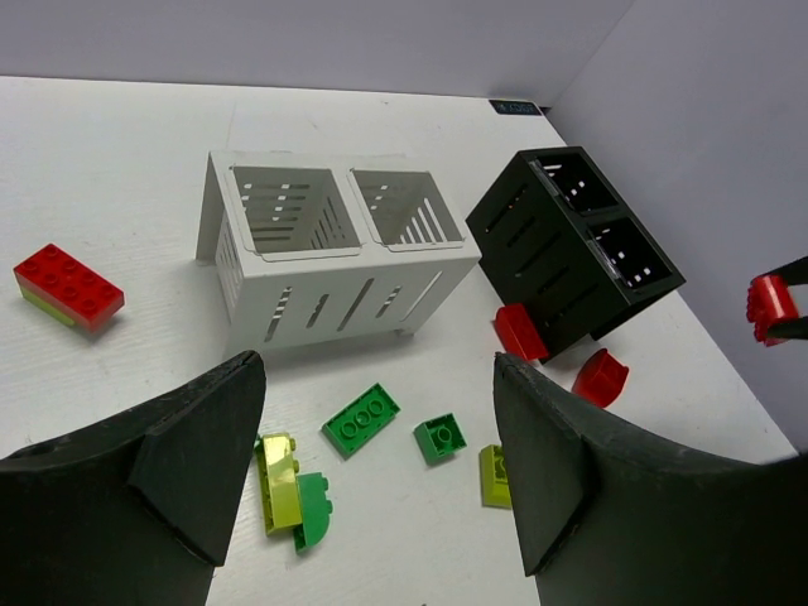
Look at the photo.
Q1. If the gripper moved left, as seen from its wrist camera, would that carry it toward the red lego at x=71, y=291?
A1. Yes.

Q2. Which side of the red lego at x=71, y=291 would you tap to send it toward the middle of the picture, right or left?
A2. Left.

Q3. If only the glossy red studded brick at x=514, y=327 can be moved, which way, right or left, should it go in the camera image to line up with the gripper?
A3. Left.

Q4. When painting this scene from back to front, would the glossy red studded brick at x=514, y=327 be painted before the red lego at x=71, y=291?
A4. Yes.

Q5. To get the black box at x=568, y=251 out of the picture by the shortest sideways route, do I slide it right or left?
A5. Right.

